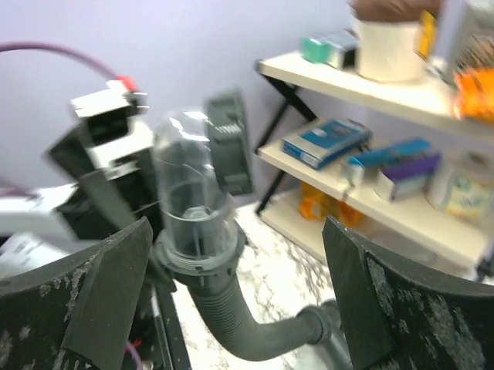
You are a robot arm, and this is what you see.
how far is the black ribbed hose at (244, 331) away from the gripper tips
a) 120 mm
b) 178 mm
b)
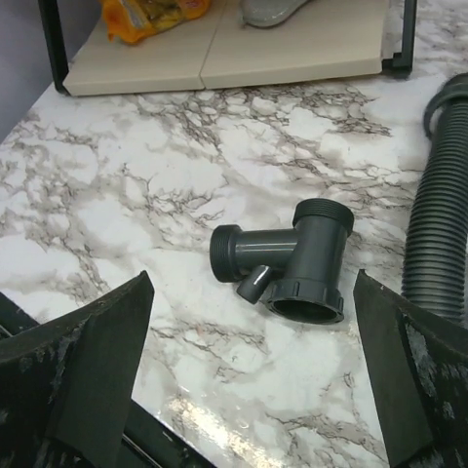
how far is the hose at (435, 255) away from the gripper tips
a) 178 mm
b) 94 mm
a)
